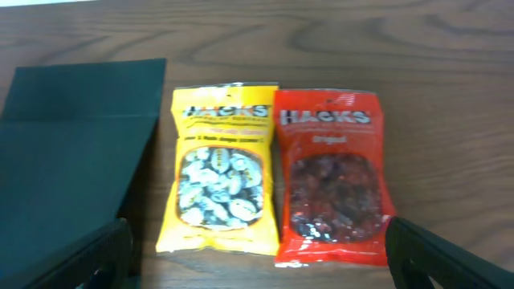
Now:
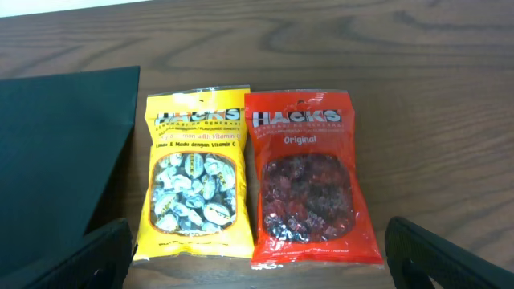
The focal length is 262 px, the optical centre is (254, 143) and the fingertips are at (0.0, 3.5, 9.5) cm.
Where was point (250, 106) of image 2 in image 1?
[278, 103]
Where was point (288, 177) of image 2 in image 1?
[316, 177]
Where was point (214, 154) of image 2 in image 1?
[241, 150]
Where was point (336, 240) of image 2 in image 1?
[363, 242]
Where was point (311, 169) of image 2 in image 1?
[340, 170]
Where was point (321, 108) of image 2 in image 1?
[350, 109]
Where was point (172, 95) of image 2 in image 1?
[199, 88]
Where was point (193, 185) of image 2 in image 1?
[220, 180]
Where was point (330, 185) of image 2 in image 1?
[358, 187]
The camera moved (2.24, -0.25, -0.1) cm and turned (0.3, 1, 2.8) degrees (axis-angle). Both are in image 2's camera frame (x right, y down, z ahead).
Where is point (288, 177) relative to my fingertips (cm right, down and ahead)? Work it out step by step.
In image 1: (316, 177)
Lens distortion: small
With the camera's turn undone = (316, 177) rotated by (-0.3, -1, -2.8) degrees = (313, 175)
Parallax in x = 313 - 288 = 25 px
Pixels from centre = 313 - 254 = 59 px
Depth = (focal length * move right - pixels from centre * move ahead) / parallax = (262 * 2.24 - 59 * (-0.1)) / 25 = (586.88 - (-5.9)) / 25 = 592.78 / 25 = 23.7 cm
Right of the camera = (x - centre x) * depth / focal length = (288 - 254) * 23.7 / 262 = 3.1 cm
Down from the camera = (y - centre y) * depth / focal length = (177 - 143) * 23.7 / 262 = 3.1 cm
From the fingertips = (right, down, depth) - fingertips = (3.1, 3.1, 23.7) - (0.0, 3.5, 9.5) = (3.1, -0.4, 14.2) cm
Between the fingers? no
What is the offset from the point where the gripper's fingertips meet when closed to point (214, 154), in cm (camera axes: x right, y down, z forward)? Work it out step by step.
In image 1: (241, 150)
Lens distortion: small
With the camera's turn undone = (241, 150) rotated by (-0.3, -1, -2.8) degrees = (237, 152)
Parallax in x = 237 - 214 = 23 px
Pixels from centre = 237 - 254 = -17 px
Depth = (focal length * move right - pixels from centre * move ahead) / parallax = (262 * 2.24 - (-17) * (-0.1)) / 23 = (586.88 - 1.7) / 23 = 585.18 / 23 = 25.4 cm
Right of the camera = (x - centre x) * depth / focal length = (214 - 254) * 25.4 / 262 = -3.9 cm
Down from the camera = (y - centre y) * depth / focal length = (154 - 143) * 25.4 / 262 = 1.1 cm
From the fingertips = (right, down, depth) - fingertips = (-3.9, 1.1, 25.4) - (0.0, 3.5, 9.5) = (-3.9, -2.4, 15.9) cm
Between the fingers? no
